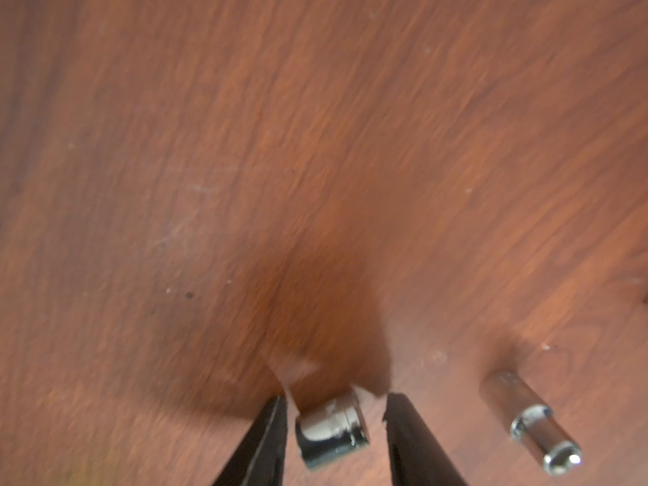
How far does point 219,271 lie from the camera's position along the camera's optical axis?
80 millimetres

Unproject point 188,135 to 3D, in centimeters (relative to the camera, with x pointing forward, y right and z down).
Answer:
(6.9, -3.3, -2.5)

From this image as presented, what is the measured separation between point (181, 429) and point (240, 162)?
3.39 inches

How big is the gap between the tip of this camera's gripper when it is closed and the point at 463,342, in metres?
0.049

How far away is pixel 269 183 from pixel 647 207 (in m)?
0.130

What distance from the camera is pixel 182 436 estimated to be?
9.6 centimetres

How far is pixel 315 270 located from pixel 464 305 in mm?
54

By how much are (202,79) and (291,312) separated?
62mm

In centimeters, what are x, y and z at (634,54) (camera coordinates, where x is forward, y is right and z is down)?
(7.3, 9.0, -5.1)

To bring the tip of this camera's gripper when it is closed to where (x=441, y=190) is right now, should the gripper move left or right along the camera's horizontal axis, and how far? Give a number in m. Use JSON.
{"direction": "right", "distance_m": 0.029}

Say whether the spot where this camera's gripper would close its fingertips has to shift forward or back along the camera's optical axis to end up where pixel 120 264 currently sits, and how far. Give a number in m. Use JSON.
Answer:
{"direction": "back", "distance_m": 0.018}

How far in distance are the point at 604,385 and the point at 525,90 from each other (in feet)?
0.428

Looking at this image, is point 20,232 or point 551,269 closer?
point 20,232

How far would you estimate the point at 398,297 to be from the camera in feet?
0.290

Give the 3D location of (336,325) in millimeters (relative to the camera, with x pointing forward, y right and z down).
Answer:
(89, 4, 25)

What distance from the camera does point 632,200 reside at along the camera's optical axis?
3.45 inches

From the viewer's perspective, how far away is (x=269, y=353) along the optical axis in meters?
0.089

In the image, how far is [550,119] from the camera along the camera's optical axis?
77 mm

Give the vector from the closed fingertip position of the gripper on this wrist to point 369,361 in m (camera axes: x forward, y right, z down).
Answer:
(0.000, 0.010, -0.012)

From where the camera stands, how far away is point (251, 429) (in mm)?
77

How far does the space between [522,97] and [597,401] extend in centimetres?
13.7

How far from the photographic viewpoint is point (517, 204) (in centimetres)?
8.4

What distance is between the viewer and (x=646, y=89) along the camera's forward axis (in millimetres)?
77

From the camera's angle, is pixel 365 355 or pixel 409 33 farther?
pixel 365 355

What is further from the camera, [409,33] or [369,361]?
[369,361]
